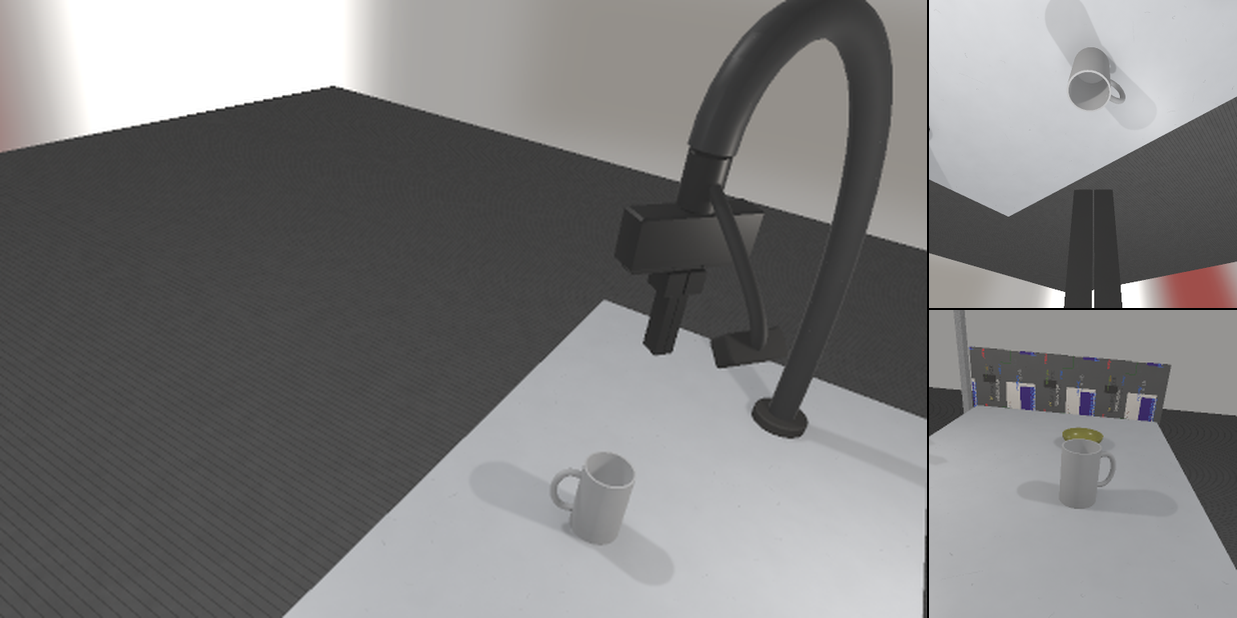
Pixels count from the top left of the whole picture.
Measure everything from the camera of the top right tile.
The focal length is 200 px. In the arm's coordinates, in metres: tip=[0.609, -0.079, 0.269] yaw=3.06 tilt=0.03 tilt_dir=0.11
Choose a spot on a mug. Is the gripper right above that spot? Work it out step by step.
Mug: pixel (1091, 84)
Spot straight below the gripper: (1099, 46)
Error right in the image ≈ -0.013 m
Error up in the image ≈ -0.069 m
Image right, in the arm's axes = (cos(yaw), sin(yaw)) = (cos(3.06), sin(3.06)) = (-0.997, 0.082)
Image up, in the arm's axes = (-sin(yaw), cos(yaw)) = (-0.082, -0.997)
Move = error right × image right + error up × image up = -0.013 × (-0.997, 0.082) + (-0.069) × (-0.082, -0.997) = (0.019, 0.068) m
Goal = tip + move = (0.609, -0.079) + (0.019, 0.068) = (0.628, -0.011) m
Distance to move = √(0.019² + 0.068²) = 0.071 m
Lined up (within 0.02 m)? 0.071 ≥ 0.02, so no
